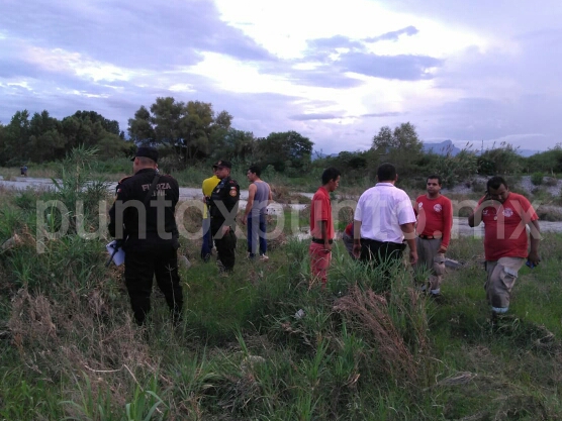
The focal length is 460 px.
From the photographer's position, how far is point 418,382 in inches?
128

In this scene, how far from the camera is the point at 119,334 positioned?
3813 millimetres

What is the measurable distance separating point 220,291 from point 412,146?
76.4ft

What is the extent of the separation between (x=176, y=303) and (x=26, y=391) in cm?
162

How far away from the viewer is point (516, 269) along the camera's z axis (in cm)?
461

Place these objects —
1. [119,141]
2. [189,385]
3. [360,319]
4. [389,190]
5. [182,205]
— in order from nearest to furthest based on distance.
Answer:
[189,385]
[360,319]
[389,190]
[182,205]
[119,141]

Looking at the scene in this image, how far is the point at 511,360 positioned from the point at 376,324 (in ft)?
4.40

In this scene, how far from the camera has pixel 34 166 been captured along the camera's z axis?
3964 cm

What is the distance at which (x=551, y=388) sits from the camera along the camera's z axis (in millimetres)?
3397

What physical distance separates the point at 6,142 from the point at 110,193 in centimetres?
5002

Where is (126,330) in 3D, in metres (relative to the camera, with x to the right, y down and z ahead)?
(-1.29, 1.00, 3.89)

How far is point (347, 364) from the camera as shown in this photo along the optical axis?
3.35m

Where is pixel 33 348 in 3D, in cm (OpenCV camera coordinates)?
(-202, 113, 382)

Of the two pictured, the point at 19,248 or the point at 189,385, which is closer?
the point at 189,385

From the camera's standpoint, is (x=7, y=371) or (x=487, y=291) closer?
(x=7, y=371)

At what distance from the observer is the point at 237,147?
35.7 metres

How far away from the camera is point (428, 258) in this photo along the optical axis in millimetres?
5484

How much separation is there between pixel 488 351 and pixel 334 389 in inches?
63.9

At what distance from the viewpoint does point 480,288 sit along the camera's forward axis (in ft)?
19.4

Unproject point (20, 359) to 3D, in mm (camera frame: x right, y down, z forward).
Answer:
(-2048, 1177, 3691)

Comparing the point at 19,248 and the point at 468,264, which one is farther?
the point at 468,264

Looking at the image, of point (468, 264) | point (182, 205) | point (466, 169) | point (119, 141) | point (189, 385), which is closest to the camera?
point (189, 385)

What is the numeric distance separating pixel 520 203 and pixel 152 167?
3.68 metres
